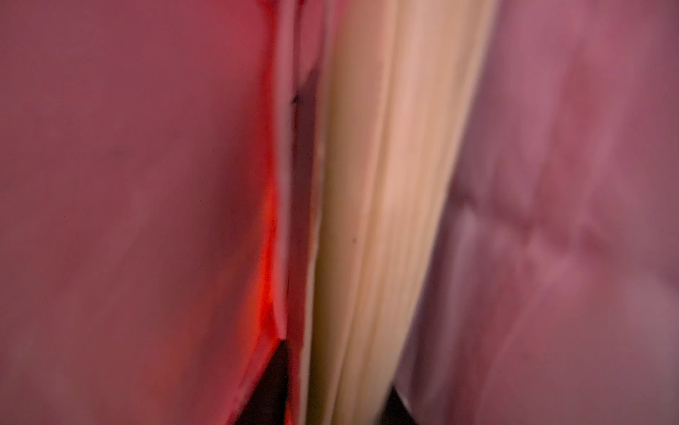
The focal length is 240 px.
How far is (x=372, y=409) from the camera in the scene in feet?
0.227

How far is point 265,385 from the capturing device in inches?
2.72

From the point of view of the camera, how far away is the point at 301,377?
6.8 cm

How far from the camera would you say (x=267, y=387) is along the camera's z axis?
6.8 centimetres
